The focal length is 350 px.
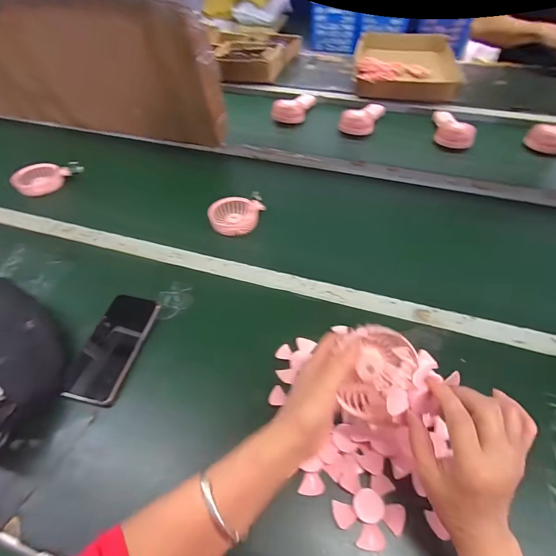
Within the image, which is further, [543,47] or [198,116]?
[543,47]

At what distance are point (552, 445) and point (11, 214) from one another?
0.941 metres

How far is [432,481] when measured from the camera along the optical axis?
28.9 cm

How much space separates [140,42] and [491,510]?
91.3 cm

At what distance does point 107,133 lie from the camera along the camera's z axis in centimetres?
92.3

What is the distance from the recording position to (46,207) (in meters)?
1.004

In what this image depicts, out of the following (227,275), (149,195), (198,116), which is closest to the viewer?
(227,275)

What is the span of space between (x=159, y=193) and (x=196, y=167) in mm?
152

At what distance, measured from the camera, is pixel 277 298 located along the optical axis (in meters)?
0.637

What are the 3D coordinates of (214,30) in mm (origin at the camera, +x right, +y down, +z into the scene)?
(-237, -923, 1296)

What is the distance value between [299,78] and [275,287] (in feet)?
3.054

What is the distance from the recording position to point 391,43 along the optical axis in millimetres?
1274

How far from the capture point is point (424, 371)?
313mm

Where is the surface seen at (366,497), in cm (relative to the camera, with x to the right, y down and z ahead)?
(9.4, 23.5, 36.7)

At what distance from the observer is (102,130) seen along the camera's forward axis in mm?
910

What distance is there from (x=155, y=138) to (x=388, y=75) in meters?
0.725

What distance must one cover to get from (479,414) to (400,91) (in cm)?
95.6

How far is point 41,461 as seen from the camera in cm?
42.2

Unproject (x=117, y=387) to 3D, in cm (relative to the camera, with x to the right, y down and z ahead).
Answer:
(-21.4, 14.6, 45.9)

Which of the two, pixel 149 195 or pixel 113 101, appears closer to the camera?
pixel 113 101

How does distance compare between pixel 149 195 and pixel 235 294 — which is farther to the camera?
pixel 149 195

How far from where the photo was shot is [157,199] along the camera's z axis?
1.053 m

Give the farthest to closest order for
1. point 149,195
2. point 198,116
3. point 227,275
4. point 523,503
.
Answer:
point 149,195
point 198,116
point 227,275
point 523,503
